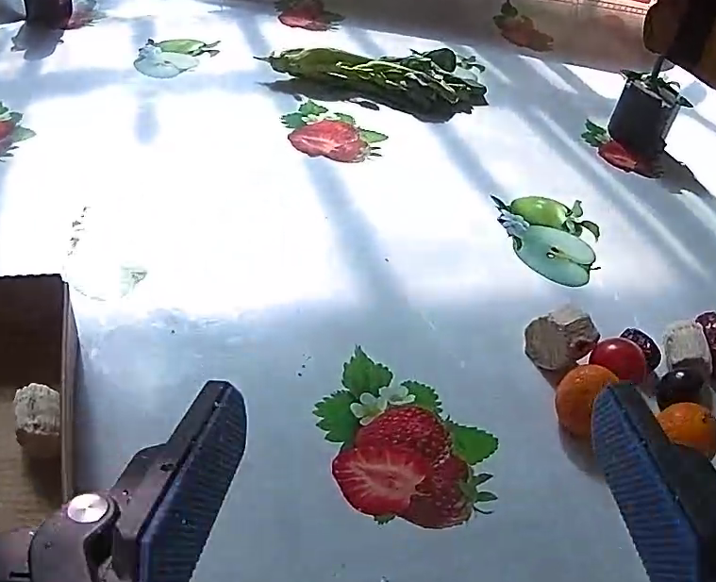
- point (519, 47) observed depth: 0.615 m.
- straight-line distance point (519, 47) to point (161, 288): 0.518 m.
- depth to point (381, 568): 0.205 m.
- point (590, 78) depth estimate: 0.589 m.
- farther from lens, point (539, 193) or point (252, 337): Point (539, 193).
